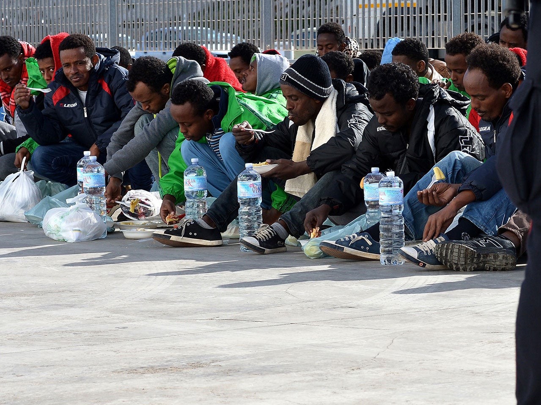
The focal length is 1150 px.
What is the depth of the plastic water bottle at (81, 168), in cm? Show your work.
Edge pixels: (87, 150), (79, 193)
Actual size: about 33.5 cm
Size in pixels = sqrt((87 - 79)^2 + (193 - 150)^2) = 44 px
Depth = focal length * actual size / size in pixels = 1150 * 33.5 / 44 = 875.6 cm
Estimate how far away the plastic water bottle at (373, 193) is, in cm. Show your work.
Edge pixels: (374, 167), (369, 226)
Actual size: about 35.3 cm
Size in pixels = sqrt((374 - 369)^2 + (226 - 167)^2) = 59 px
Depth = focal length * actual size / size in pixels = 1150 * 35.3 / 59 = 688.1 cm
